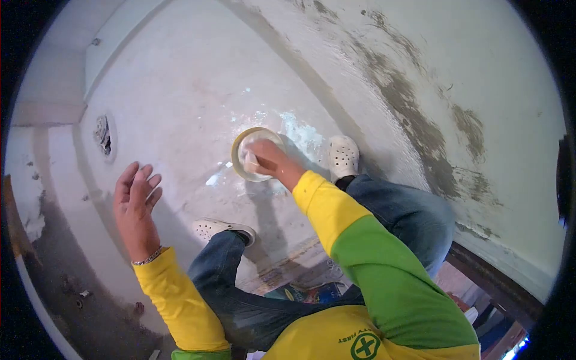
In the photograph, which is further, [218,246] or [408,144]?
[218,246]

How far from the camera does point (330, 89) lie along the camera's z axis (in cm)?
48.8

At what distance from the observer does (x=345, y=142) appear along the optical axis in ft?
1.923

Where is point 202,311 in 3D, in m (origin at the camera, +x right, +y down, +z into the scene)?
(-0.146, 0.218, 0.231)

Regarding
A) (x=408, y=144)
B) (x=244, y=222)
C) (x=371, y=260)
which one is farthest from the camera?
(x=244, y=222)

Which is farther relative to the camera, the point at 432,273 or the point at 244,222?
the point at 244,222

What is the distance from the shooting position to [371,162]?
1.943 ft

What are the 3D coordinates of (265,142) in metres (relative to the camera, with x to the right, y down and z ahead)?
(-0.054, -0.088, 0.409)

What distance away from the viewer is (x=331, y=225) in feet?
0.965

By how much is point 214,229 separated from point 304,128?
20.65 inches

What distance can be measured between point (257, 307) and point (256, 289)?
1.222 ft

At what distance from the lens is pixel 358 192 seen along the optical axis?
48.8 centimetres

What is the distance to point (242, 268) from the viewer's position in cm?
73.3

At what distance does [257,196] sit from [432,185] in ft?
1.972

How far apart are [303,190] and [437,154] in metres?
0.261

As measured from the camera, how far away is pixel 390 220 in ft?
1.122

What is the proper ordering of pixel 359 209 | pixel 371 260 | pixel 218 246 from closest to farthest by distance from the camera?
pixel 371 260
pixel 359 209
pixel 218 246

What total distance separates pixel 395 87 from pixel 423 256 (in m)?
0.295

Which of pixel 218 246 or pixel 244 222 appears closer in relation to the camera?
pixel 218 246

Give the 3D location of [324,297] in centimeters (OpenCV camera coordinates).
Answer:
(13.4, 44.2, 59.8)

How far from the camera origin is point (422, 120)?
0.237 meters

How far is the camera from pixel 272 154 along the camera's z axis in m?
0.400

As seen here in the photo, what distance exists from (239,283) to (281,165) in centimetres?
59.2
